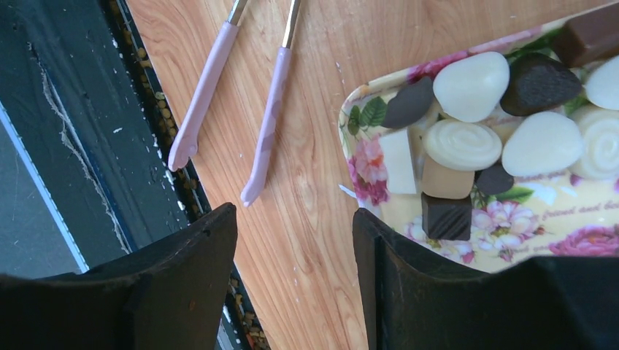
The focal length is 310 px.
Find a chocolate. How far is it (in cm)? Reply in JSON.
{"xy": [447, 213], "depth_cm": 17.7}
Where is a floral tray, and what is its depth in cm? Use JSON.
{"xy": [553, 216], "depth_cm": 17.6}
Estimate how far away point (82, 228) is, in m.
0.264
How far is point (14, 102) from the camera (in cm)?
23.8
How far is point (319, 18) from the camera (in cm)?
17.7
